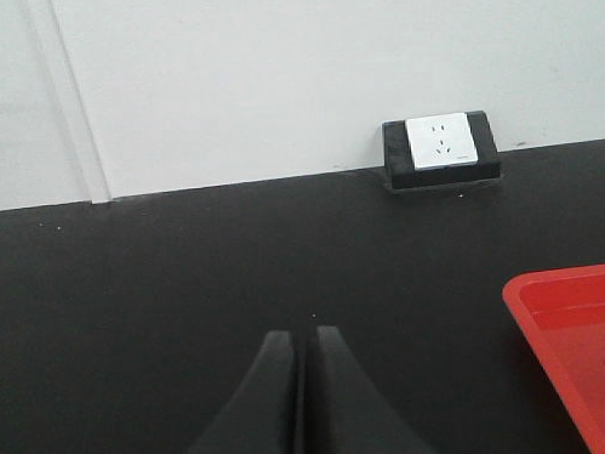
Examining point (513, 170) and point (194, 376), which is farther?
point (513, 170)

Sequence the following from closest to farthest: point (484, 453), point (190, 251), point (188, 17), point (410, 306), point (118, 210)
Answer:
point (484, 453) → point (410, 306) → point (190, 251) → point (188, 17) → point (118, 210)

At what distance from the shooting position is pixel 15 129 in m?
0.862

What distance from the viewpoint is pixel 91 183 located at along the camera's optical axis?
90.0cm

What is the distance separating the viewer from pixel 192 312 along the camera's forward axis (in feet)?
2.047

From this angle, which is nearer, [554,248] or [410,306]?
[410,306]

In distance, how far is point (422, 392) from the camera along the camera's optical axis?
0.485 meters

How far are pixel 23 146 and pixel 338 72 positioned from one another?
1.538 feet

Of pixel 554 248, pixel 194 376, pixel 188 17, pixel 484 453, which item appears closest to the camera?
pixel 484 453

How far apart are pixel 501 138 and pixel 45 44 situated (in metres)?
0.654

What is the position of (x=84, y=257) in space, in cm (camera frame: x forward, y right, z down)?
(75.9, -27.5, 3.9)

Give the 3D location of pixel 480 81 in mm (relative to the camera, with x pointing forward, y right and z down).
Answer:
(845, 251, -205)

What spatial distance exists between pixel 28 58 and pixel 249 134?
0.313 metres

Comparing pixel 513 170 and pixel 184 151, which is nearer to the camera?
pixel 513 170

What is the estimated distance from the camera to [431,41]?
0.816 m

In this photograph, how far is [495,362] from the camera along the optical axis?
19.85 inches

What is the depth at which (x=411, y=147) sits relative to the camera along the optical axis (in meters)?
0.825

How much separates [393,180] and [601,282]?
329mm

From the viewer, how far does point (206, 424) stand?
48.5 centimetres

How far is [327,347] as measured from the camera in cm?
11.2

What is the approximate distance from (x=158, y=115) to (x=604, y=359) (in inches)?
25.30

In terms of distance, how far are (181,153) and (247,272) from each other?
28.9 centimetres

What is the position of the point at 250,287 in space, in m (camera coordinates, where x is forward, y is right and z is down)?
(0.654, -0.057, 0.066)
